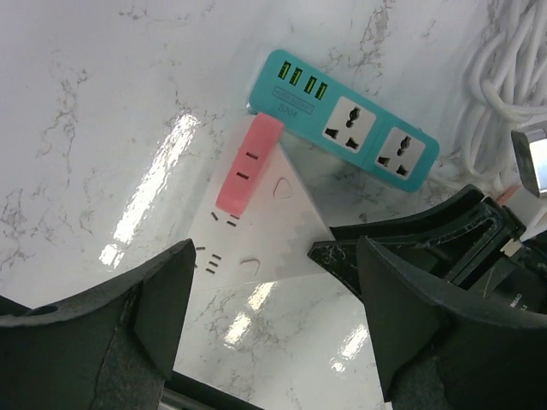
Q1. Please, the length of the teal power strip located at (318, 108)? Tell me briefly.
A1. It comes to about 0.157 m.

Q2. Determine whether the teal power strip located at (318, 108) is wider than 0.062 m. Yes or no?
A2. no

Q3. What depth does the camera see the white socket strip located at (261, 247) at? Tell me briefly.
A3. I'd say 0.254 m.

